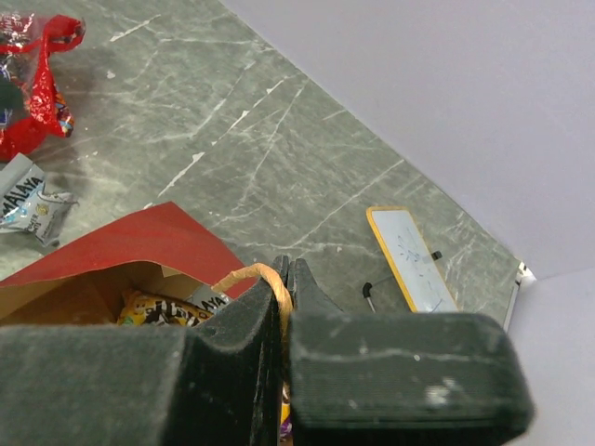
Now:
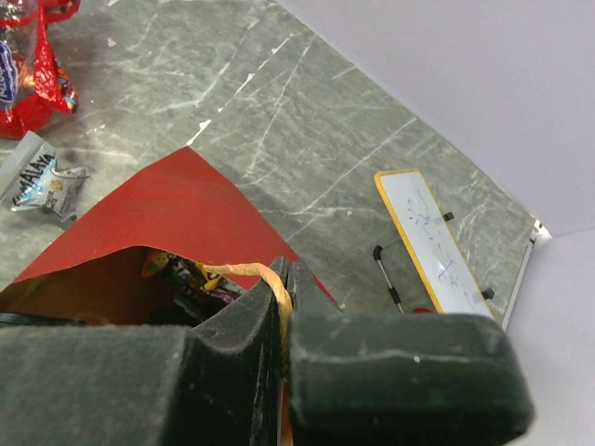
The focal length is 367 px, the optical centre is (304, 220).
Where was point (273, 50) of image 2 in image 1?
[268, 90]
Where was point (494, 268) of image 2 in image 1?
[482, 309]
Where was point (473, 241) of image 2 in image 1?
[461, 281]
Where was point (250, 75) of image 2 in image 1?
[245, 112]
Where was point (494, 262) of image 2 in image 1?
[482, 303]
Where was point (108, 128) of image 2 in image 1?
[100, 155]
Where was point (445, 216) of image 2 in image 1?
[434, 254]
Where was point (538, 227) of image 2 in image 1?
[523, 269]
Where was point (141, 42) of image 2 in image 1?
[140, 76]
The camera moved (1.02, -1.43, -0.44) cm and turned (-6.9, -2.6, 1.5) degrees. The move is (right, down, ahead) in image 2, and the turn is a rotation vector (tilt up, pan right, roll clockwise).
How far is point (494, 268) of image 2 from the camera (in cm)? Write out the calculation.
Same point in image 1: (482, 309)
Lens distortion: small
Without the rotation = (482, 309) rotated by (6.9, 2.6, -1.5) degrees = (501, 260)
Shift in y = 260 - 268 = -8 px, too small to triangulate
Depth ~ 66.8 cm
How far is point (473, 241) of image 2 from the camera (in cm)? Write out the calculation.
Same point in image 1: (461, 281)
Lens distortion: small
Without the rotation = (461, 281) rotated by (6.9, 2.6, -1.5) degrees = (480, 233)
Shift in y = 233 - 241 = -8 px, too small to triangulate
Depth ~ 66.8 cm
